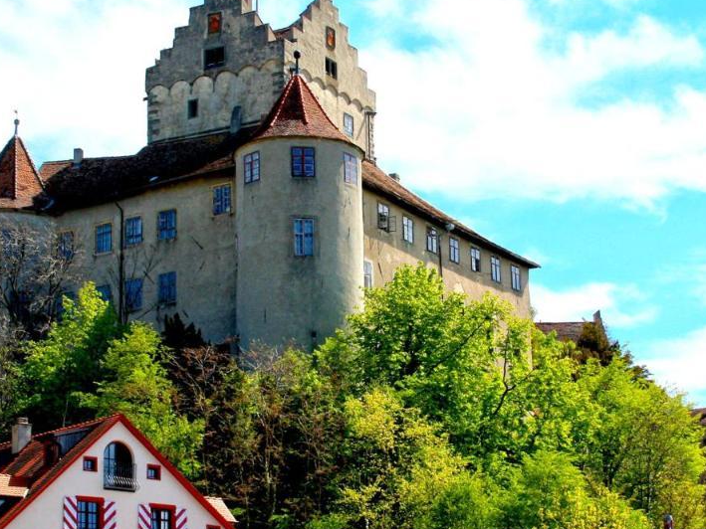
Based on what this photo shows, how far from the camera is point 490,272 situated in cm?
7587

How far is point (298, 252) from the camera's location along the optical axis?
6211 cm

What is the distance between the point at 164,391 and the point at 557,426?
42.0 ft

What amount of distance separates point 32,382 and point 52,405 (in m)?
1.98

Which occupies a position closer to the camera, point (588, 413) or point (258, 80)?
point (588, 413)

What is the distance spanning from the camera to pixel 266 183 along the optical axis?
63386mm

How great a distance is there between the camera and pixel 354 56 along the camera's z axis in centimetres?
7646

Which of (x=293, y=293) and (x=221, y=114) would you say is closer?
(x=293, y=293)

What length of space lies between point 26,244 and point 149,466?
94.0ft

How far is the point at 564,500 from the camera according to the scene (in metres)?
47.0

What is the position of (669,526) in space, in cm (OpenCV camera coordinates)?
(895, 742, 4884)

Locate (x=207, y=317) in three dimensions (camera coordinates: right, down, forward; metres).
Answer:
(-5.52, 2.02, 65.24)

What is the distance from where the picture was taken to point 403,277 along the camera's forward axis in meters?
60.1

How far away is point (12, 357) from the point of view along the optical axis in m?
64.3

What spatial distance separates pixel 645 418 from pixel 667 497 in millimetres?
3450

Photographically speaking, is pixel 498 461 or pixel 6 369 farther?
pixel 6 369

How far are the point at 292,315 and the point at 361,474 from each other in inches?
431

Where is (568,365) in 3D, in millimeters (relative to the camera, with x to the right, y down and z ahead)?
(7406, 3487, 59612)

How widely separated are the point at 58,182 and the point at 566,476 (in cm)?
3331

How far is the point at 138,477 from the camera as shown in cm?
4188

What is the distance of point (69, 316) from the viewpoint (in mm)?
63435
